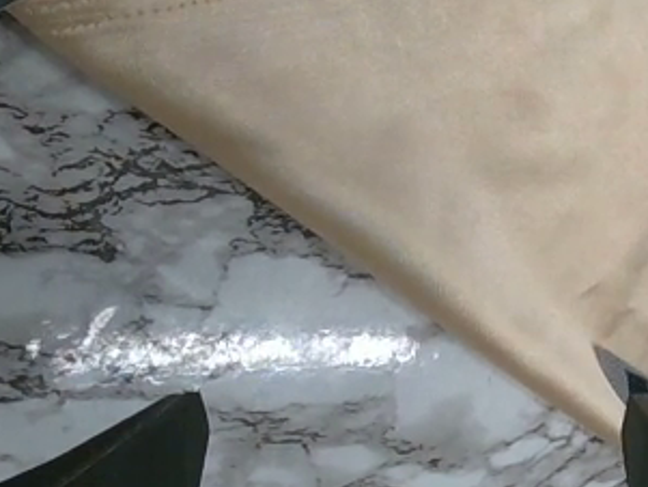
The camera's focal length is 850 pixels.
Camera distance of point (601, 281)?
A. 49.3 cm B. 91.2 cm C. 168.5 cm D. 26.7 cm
D
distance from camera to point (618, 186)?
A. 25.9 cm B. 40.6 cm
A
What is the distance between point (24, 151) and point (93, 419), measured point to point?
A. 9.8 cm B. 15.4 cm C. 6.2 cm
C
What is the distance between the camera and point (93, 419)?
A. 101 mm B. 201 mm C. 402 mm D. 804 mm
B
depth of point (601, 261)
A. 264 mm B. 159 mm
A
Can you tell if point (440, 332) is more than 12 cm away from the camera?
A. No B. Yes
B
